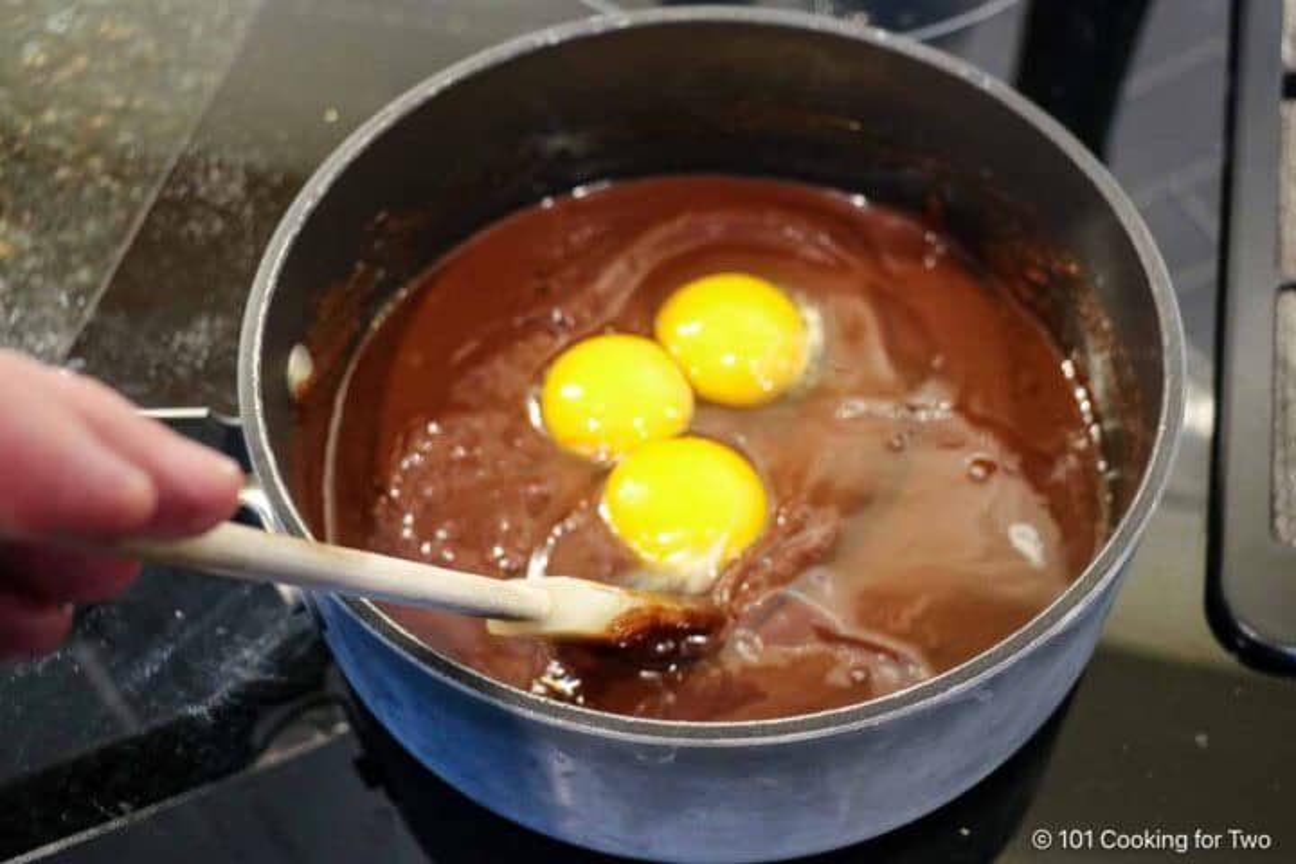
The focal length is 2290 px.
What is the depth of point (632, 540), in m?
0.575
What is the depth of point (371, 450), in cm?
59.8
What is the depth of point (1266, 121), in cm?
63.8
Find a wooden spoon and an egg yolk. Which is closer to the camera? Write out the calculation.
Wooden spoon: pixel (440, 587), depth ≈ 44.6 cm
Egg yolk: pixel (684, 506), depth ≈ 57.0 cm
Compare the depths: 44.6 < 57.0
Answer: wooden spoon
